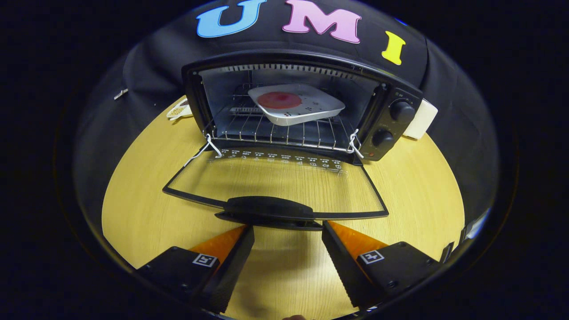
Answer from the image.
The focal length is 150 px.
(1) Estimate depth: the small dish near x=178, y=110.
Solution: ~35.4 cm.
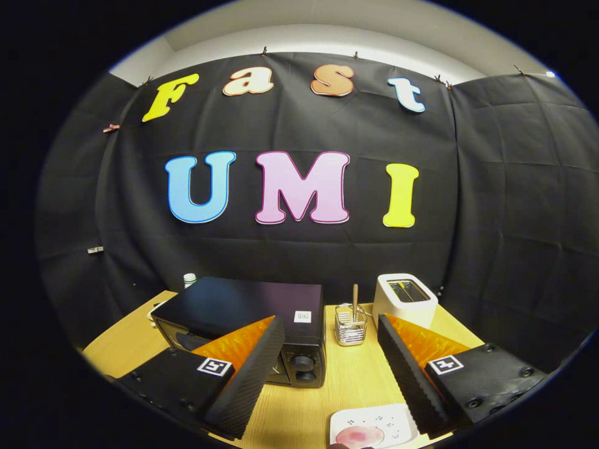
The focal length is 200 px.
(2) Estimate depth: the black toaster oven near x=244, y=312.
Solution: ~32.7 cm.
